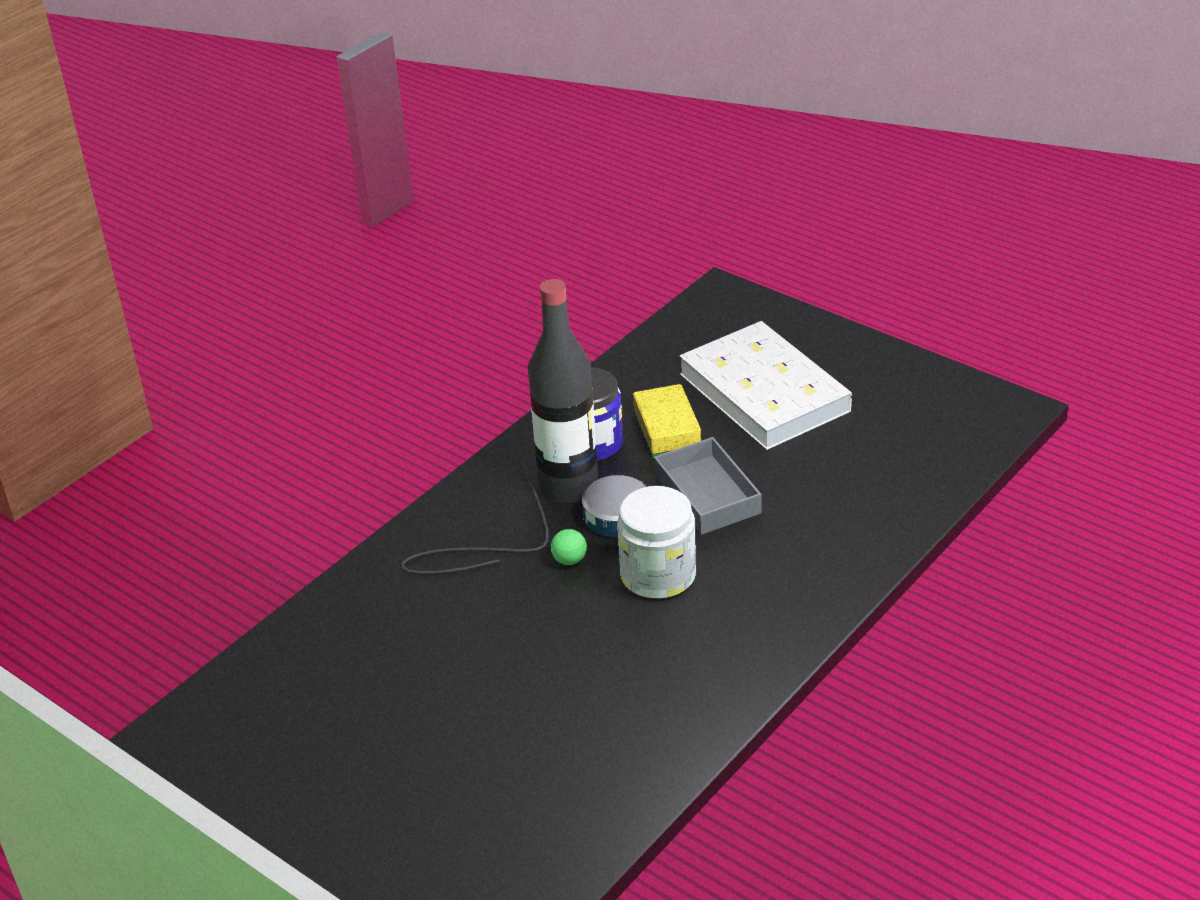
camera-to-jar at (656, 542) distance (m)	2.1
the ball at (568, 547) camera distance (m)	2.2
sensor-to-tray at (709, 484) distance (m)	2.3
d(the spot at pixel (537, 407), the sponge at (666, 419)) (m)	0.2
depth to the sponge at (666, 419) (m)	2.4
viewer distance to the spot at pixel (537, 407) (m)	2.3
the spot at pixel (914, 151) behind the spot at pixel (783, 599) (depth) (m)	2.6
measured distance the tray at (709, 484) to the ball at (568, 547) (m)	0.2
